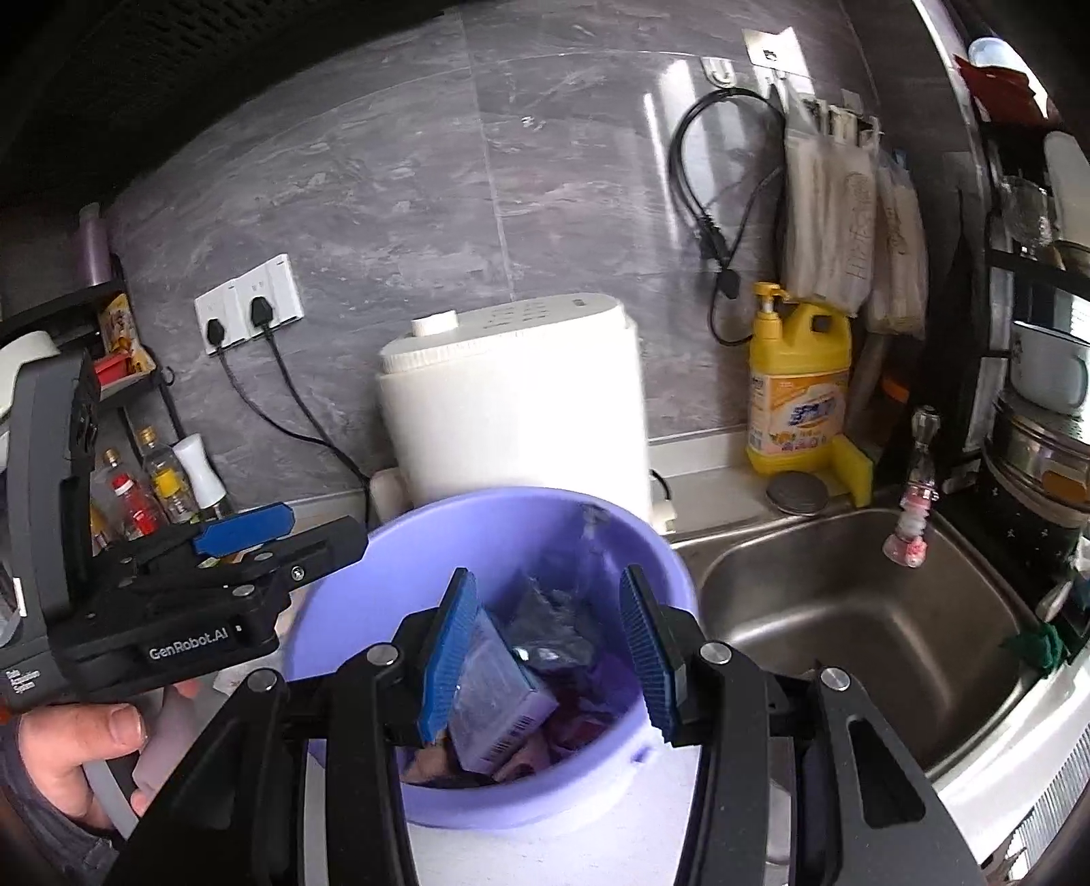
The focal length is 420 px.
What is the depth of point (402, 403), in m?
0.268
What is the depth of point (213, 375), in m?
0.451
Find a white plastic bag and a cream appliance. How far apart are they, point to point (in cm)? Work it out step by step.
White plastic bag: at (830, 170), depth ≈ 29.9 cm
Cream appliance: at (528, 392), depth ≈ 25.8 cm
Difference across the image ≈ 44.3 cm
Depth difference = 29.9 − 25.8 = 4.1 cm
Total distance = √(difference across the image² + depth difference²) = √(44.3² + 4.1²) = 44.5 cm
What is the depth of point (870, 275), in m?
0.343
